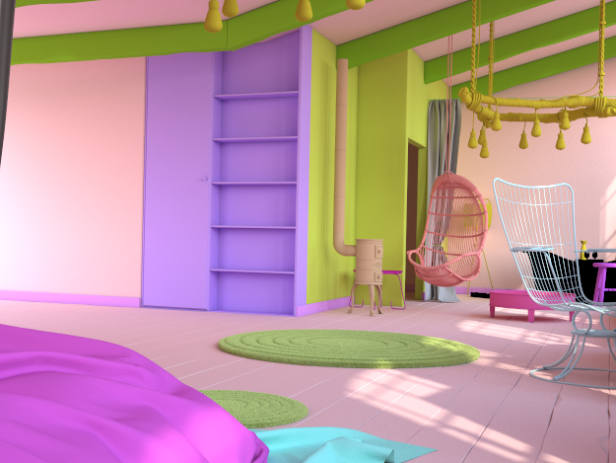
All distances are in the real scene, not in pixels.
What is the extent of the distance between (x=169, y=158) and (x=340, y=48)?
7.94ft

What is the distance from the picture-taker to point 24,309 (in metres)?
9.03

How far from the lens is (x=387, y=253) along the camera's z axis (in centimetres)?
1105

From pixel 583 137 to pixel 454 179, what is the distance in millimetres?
1634

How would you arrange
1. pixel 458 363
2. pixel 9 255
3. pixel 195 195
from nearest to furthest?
pixel 458 363 → pixel 195 195 → pixel 9 255

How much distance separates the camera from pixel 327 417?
402 centimetres

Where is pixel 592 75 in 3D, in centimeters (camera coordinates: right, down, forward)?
(422, -232, 1345)

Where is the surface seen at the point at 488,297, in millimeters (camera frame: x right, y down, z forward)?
(2619, 966, 13041)

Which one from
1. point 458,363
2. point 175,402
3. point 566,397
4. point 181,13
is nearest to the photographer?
point 175,402

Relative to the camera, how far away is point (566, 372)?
17.5 feet

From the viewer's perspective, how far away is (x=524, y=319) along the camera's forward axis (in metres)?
9.65

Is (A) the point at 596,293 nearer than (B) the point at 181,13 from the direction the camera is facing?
No

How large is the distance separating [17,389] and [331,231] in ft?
26.0

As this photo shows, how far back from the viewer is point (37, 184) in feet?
33.3

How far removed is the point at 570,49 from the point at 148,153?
23.0ft

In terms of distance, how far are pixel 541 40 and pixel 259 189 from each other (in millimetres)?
4515

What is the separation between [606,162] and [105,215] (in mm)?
7620

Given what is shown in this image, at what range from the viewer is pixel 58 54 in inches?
360

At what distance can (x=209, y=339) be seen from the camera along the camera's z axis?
22.7 feet

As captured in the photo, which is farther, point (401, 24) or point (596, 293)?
point (596, 293)

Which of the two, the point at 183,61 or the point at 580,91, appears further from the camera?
the point at 580,91

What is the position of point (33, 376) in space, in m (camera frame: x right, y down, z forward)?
(-0.80, 0.42, 2.47)

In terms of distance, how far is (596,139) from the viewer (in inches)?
528
